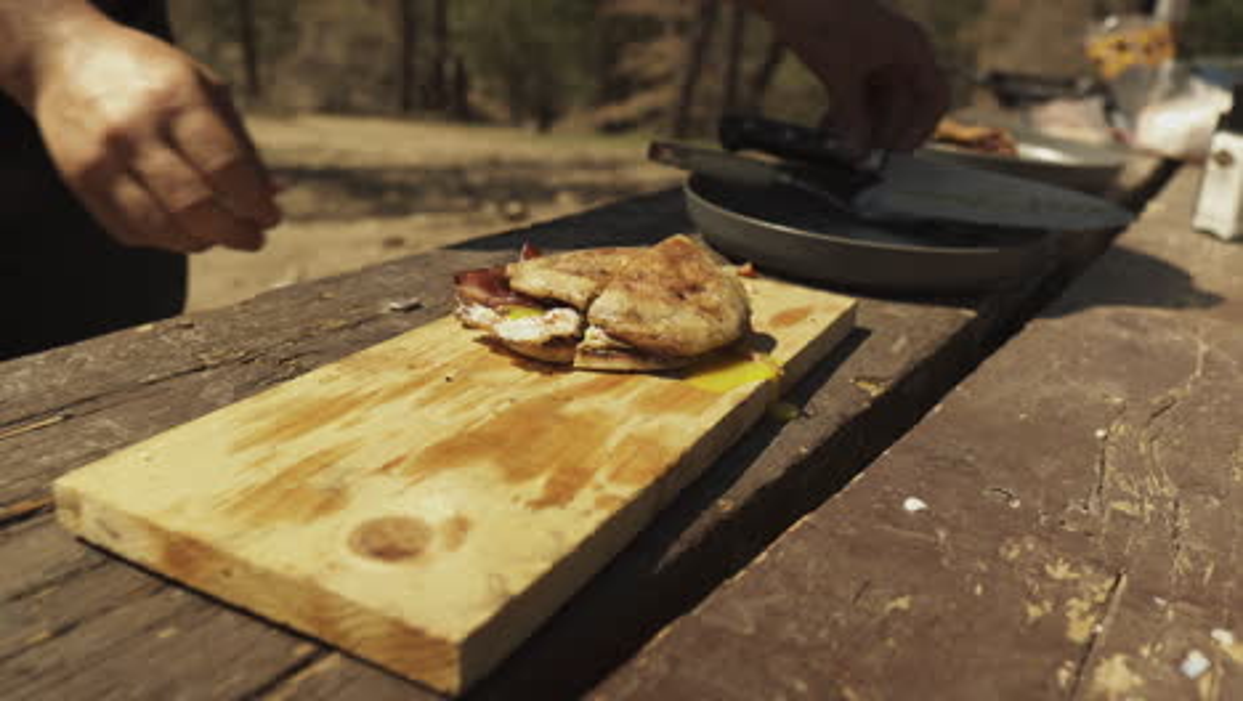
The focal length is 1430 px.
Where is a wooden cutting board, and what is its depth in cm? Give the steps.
Location: (428, 487)
Edge pixels: (70, 527), (843, 335)
Span in the image = sqrt((843 - 70)**2 + (527 - 335)**2) = 796 px
True span ~ 31.6 cm
Depth = focal length * true span / span in the image = 1430 * 31.6 / 796 = 56.8 cm
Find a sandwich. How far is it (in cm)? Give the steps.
Location: (609, 306)
Edge pixels: (458, 306), (750, 306)
Span in the image = 750 - 458 = 292 px
True span ~ 14.1 cm
Depth = focal length * true span / span in the image = 1430 * 14.1 / 292 = 69.1 cm
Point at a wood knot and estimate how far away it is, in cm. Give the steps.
Location: (391, 537)
Edge pixels: (351, 540), (431, 535)
Span in the image = sqrt((431 - 351)**2 + (540 - 535)**2) = 80 px
True span ~ 3.0 cm
Depth = focal length * true span / span in the image = 1430 * 3.0 / 80 = 53.6 cm
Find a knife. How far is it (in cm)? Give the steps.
Location: (917, 184)
Edge pixels: (721, 136), (1130, 221)
Span in the image = sqrt((1130 - 721)**2 + (221 - 136)**2) = 418 px
True span ~ 26.9 cm
Depth = focal length * true span / span in the image = 1430 * 26.9 / 418 = 92.0 cm
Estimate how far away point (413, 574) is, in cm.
52.1
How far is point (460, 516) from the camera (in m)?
0.55
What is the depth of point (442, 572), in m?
0.52
